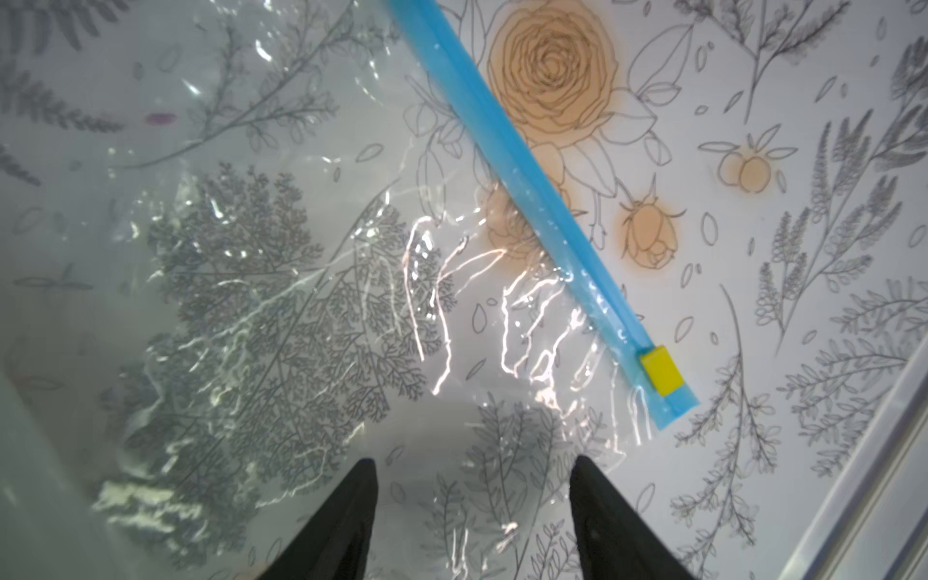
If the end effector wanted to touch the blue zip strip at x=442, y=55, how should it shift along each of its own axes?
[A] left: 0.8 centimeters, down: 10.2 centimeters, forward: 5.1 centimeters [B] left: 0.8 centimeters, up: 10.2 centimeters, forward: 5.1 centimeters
B
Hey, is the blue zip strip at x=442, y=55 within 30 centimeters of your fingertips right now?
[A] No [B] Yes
B
